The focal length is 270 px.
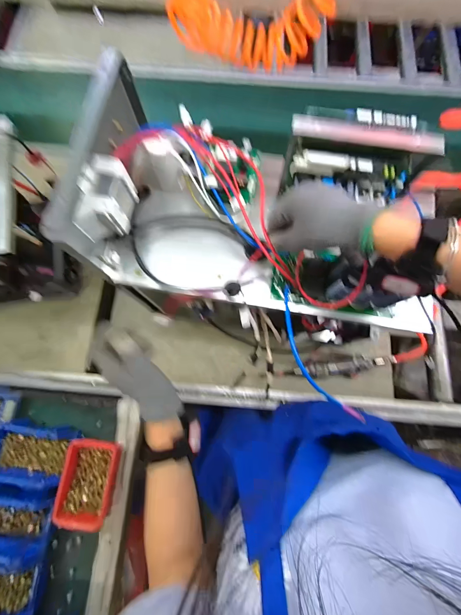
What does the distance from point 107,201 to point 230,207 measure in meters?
0.175

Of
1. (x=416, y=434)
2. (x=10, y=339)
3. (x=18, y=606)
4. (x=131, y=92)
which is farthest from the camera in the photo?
(x=416, y=434)

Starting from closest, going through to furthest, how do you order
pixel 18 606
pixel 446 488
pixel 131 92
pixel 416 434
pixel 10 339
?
pixel 446 488 → pixel 131 92 → pixel 18 606 → pixel 10 339 → pixel 416 434

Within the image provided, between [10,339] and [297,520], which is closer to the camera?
[297,520]

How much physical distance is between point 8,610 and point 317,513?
2.128 feet

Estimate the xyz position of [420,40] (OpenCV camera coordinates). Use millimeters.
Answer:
(885, -1242, 1265)

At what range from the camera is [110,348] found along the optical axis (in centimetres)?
35.4

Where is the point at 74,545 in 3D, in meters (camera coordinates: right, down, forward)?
(-0.313, 0.478, 0.546)

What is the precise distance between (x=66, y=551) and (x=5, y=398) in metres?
0.330

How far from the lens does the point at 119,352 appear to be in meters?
0.351

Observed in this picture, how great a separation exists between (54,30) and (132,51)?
10.16 inches

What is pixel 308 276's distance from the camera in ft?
1.427

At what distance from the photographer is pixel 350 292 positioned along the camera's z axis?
360 millimetres

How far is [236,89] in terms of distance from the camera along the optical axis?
82.1cm

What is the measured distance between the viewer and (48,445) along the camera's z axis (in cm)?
57.8

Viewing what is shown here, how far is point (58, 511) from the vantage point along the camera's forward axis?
0.522 m

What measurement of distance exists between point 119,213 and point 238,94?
2.356 ft

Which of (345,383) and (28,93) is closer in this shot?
(345,383)

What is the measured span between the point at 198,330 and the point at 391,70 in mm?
1188

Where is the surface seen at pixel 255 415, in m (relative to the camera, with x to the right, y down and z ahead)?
(0.053, 0.227, 0.573)

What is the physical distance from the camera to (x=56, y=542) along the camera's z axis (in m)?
0.539

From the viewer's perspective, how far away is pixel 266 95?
0.814m
